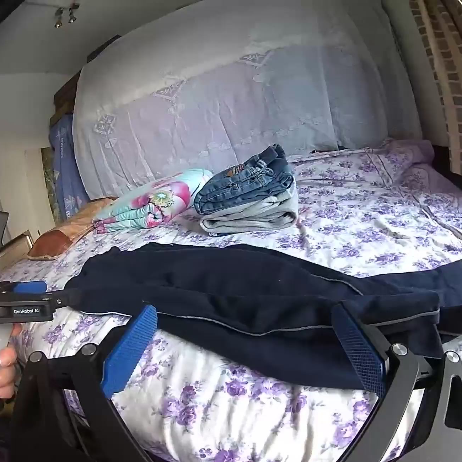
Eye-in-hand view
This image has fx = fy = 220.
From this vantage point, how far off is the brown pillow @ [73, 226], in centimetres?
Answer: about 76.1 cm
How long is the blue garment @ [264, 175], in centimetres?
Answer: about 24.5 cm
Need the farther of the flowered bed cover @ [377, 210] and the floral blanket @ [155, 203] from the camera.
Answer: the floral blanket
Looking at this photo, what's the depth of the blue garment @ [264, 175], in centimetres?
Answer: about 47.2 cm
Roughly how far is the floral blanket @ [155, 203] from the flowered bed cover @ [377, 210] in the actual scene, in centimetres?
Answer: about 66.7 cm
